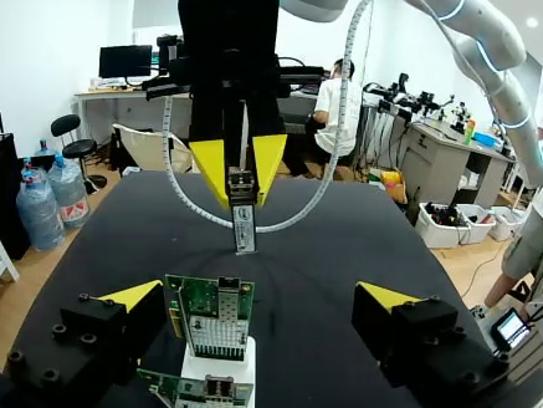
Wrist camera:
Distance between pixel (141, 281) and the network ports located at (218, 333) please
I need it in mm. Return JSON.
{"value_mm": 187}
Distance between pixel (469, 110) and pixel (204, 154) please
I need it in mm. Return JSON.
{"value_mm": 3415}
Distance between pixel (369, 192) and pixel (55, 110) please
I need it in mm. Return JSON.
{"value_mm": 2561}
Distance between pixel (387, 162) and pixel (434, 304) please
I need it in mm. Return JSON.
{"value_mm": 2472}
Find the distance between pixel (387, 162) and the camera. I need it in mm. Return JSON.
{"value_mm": 2279}
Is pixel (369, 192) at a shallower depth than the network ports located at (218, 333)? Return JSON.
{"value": false}
